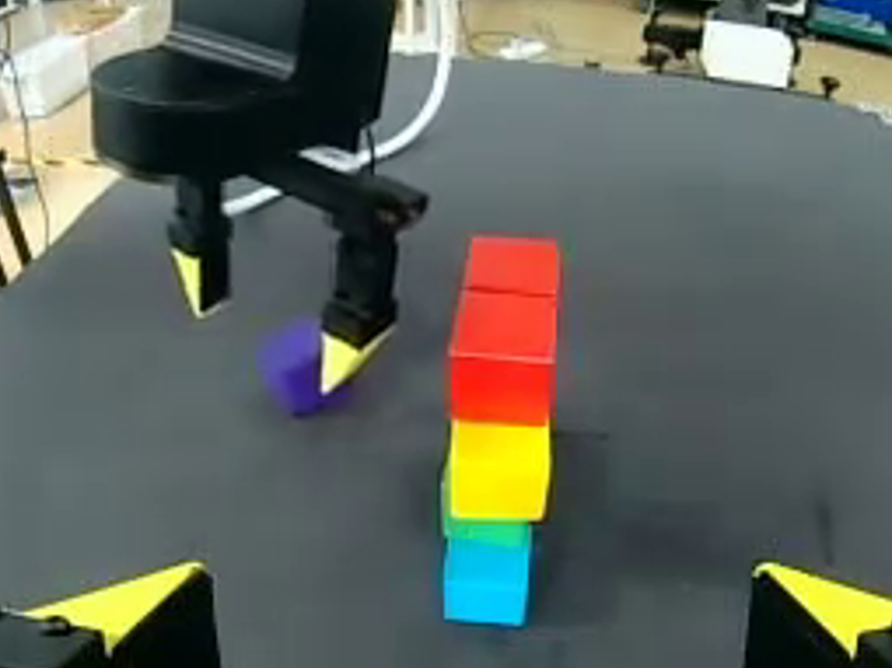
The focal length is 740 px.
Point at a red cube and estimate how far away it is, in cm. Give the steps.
Position in the image: (505, 334)
Endpoints: (501, 295), (501, 421)
Size in the image = 421 − 295 = 126 px
True size ≈ 3.9 cm
Distance from the camera = focal length × true size ÷ size in the image = 740 × 3.9 ÷ 126 = 22.9 cm
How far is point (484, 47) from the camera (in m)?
2.949
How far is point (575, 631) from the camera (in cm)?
26.5
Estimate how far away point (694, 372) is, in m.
0.381
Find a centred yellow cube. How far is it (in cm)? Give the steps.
Position in the image: (498, 463)
Endpoints: (449, 470), (550, 470)
Size in the image = 550 − 449 = 101 px
True size ≈ 3.2 cm
Distance from the camera = focal length × true size ÷ size in the image = 740 × 3.2 ÷ 101 = 23.4 cm
